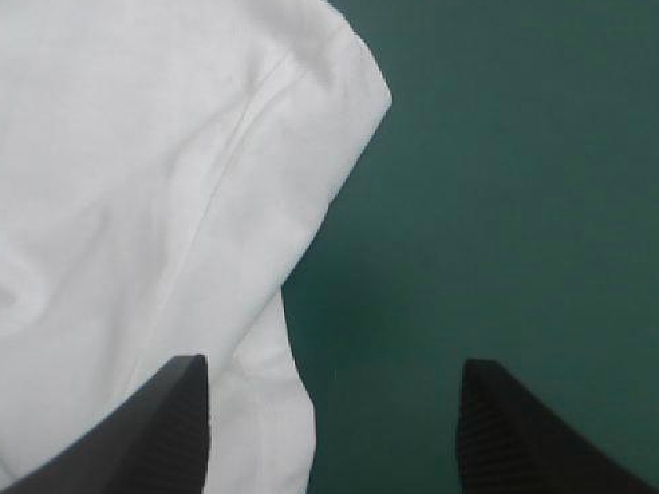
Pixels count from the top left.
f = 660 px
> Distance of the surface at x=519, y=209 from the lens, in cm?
27.7 centimeters
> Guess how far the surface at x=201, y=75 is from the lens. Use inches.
10.8 inches
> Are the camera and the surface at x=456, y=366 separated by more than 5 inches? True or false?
true
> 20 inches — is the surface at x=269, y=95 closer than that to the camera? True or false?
true
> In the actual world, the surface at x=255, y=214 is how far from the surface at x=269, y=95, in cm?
5.0 centimeters
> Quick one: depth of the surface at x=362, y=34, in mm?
276 millimeters
